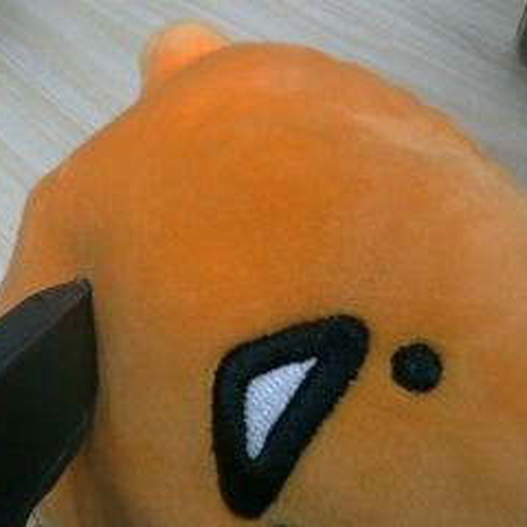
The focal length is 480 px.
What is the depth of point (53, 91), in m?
0.22
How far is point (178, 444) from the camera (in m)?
0.07
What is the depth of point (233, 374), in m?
0.07
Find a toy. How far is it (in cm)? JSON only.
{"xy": [315, 253], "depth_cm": 7.4}
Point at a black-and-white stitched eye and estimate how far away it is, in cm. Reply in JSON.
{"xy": [282, 400], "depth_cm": 6.8}
